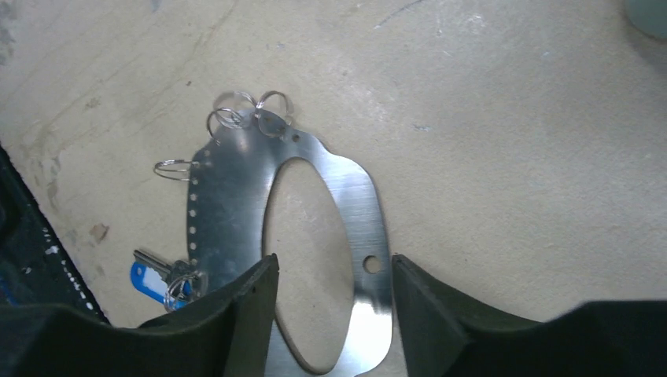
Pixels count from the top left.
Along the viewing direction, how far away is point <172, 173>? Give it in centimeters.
Looks like 21.1 centimeters.

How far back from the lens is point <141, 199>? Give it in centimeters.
The depth is 22.0 centimeters.

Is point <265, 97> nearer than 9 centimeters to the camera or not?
No.

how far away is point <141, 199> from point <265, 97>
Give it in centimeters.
About 10.9 centimeters, straight-line.

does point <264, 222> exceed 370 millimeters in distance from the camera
No.

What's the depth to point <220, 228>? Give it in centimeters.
Approximately 19.9 centimeters.

